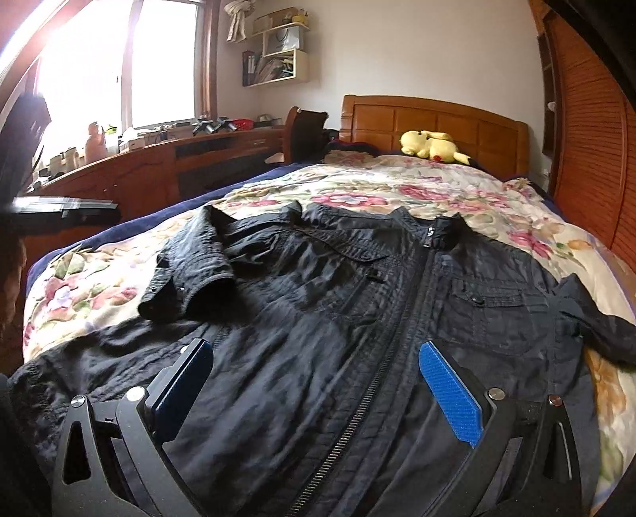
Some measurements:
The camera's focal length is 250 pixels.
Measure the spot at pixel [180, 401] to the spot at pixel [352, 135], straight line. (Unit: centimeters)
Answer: about 192.5 centimeters
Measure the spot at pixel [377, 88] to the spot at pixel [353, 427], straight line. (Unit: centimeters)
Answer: about 202.0 centimeters
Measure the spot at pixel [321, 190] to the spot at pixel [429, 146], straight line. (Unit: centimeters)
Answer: about 97.7 centimeters
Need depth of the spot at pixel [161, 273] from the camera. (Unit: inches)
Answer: about 10.4 inches
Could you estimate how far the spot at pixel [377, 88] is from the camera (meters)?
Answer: about 1.442 meters
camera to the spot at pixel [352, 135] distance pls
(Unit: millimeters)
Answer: about 1638 millimeters
